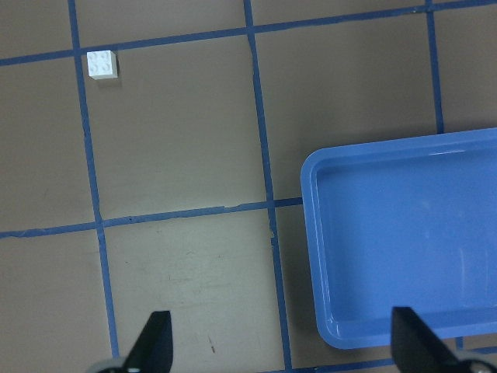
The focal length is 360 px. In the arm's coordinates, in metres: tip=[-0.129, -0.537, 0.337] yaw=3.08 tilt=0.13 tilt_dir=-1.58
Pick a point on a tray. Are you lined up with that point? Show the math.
Tray: pixel (401, 211)
Spot straight below the gripper: (263, 233)
Gap right in the picture ≈ 0.190 m
Gap up in the picture ≈ 0.028 m
Picture right, in the arm's axes = (cos(yaw), sin(yaw)) = (cos(3.08), sin(3.08)) = (-0.998, 0.062)
Picture up, in the arm's axes = (-sin(yaw), cos(yaw)) = (-0.062, -0.998)
Move = gap right × picture right + gap up × picture up = 0.190 × (-0.998, 0.062) + 0.028 × (-0.062, -0.998) = (-0.191, -0.016) m
Target = tip + move = (-0.129, -0.537) + (-0.191, -0.016) = (-0.320, -0.553) m
Distance to move = √((-0.191)² + (-0.016)²) = 0.192 m
Lined up (within 0.02 m)? 0.192 ≥ 0.02, so no
